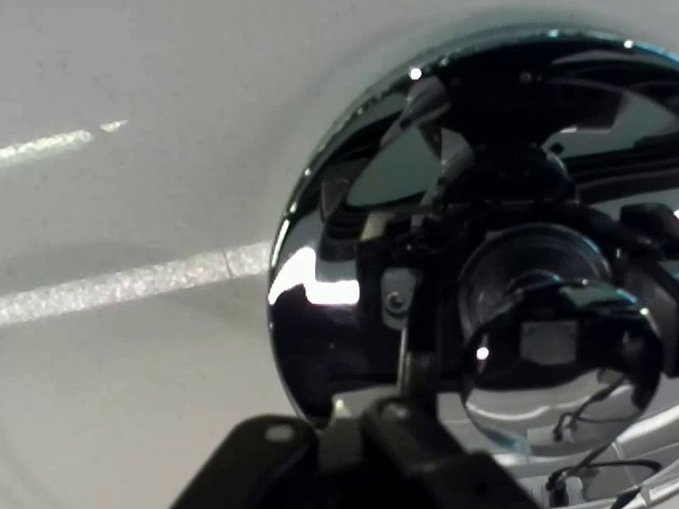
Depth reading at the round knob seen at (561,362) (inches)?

around 6.0 in

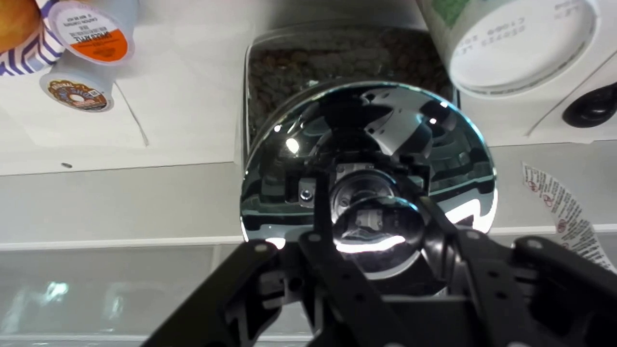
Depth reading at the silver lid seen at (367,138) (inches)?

around 6.8 in

